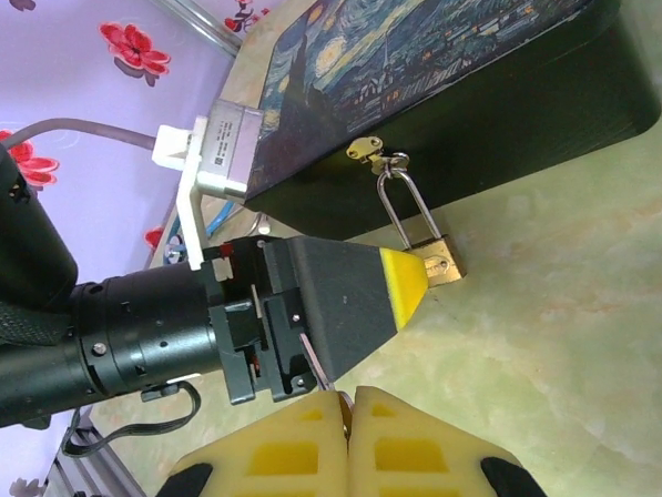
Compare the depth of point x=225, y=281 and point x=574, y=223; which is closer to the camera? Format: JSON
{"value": "point x=225, y=281"}
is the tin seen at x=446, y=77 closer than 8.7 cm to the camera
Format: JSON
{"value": false}
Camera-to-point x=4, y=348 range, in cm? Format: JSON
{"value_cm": 17.5}
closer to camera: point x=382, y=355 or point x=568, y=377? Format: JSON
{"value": "point x=568, y=377"}
